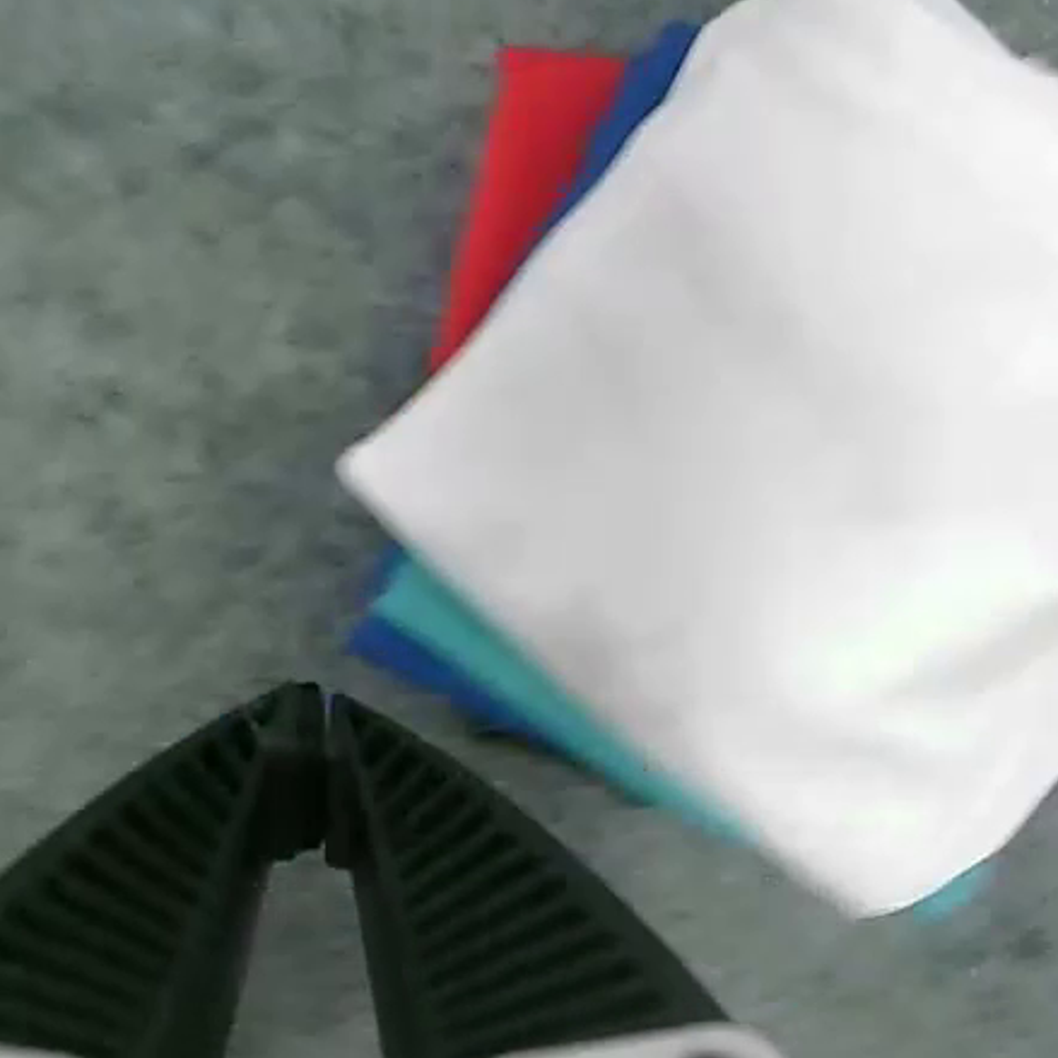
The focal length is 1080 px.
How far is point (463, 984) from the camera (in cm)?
8.5
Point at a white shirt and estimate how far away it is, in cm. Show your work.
Pixel: (733, 372)
Edge pixels: (613, 779), (981, 25)
Apparent size = √((981 − 613)² + (779 − 25)²) = 839 px
Actual size ≈ 17.9 cm
Depth = focal length × actual size / apparent size = 1080 × 17.9 / 839 = 23.0 cm
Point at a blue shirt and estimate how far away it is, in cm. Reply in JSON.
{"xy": [647, 83], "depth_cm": 25.5}
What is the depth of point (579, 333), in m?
0.24
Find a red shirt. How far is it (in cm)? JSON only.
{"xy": [533, 155], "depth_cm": 27.1}
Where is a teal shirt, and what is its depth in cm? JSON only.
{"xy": [492, 656], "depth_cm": 23.4}
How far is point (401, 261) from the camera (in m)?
0.29
